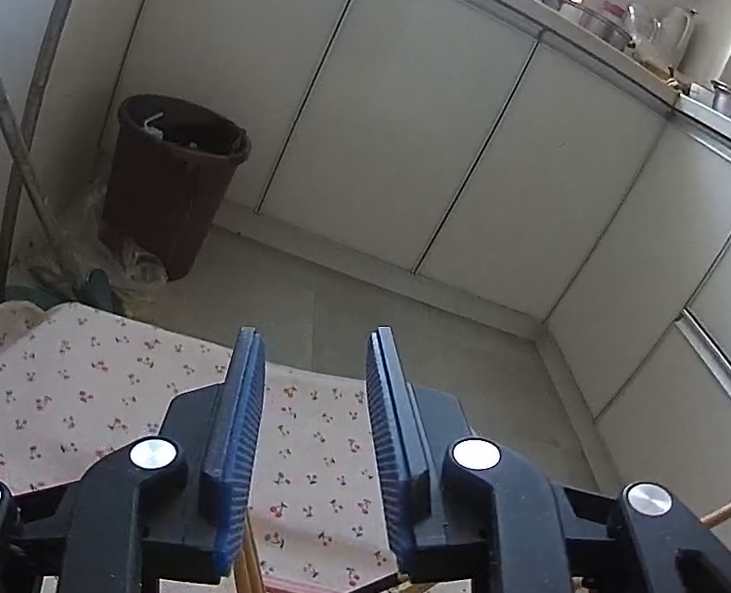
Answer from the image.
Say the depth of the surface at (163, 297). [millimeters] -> The surface at (163, 297) sits about 1043 millimeters away.
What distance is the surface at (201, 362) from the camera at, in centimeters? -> Roughly 57.3 centimeters.
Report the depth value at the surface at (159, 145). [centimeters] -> I'd estimate 88.4 centimeters.
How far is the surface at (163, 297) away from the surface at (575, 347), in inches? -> approx 37.6 inches
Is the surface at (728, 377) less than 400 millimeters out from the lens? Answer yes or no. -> no
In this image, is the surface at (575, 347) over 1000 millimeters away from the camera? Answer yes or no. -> yes
